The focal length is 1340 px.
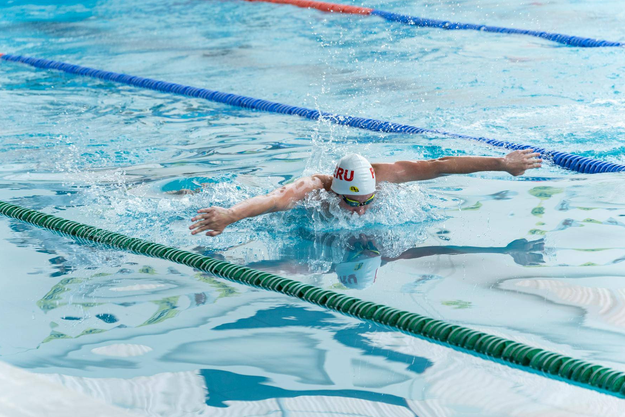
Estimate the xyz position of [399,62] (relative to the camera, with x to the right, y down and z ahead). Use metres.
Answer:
(1.13, -1.90, 17.45)

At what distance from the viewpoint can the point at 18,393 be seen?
5202 mm

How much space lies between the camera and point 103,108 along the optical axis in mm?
14520

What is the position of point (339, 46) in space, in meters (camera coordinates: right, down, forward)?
(0.39, -2.32, 19.25)

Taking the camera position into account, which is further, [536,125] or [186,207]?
[536,125]

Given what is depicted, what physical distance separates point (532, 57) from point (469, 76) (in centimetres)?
157

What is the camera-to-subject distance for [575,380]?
5053 millimetres

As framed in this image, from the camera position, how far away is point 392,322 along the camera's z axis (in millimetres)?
5903

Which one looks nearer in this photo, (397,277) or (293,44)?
(397,277)

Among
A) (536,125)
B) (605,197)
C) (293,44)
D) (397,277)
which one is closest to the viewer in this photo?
(397,277)

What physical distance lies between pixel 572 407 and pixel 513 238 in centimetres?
313

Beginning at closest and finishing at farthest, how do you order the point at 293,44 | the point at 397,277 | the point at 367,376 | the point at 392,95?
1. the point at 367,376
2. the point at 397,277
3. the point at 392,95
4. the point at 293,44

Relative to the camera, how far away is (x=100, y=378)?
5327mm

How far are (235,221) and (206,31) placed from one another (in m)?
15.0

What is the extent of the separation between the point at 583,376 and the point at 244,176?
18.1 feet

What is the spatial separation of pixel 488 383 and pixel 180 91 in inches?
434

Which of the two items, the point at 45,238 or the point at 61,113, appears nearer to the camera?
the point at 45,238

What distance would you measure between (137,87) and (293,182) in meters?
8.43

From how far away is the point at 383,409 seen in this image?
15.9 feet

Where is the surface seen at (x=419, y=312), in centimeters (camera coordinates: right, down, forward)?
(48, 47, 608)

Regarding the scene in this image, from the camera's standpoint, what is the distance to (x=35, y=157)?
11497mm

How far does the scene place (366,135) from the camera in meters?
12.6

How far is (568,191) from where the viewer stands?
369 inches
